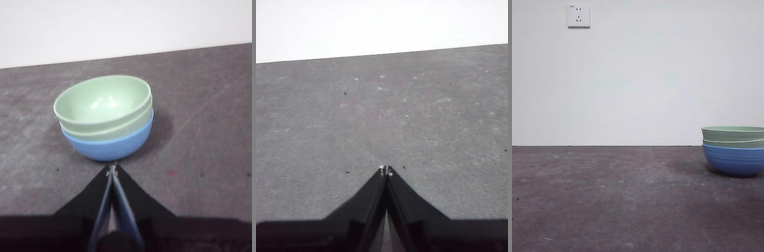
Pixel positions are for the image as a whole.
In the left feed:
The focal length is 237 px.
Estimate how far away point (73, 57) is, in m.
0.788
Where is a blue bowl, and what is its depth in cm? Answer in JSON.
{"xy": [111, 143], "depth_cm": 29.3}
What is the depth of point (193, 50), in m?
0.703
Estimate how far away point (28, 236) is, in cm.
5.2
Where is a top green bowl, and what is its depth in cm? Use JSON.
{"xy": [102, 101], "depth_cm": 39.1}
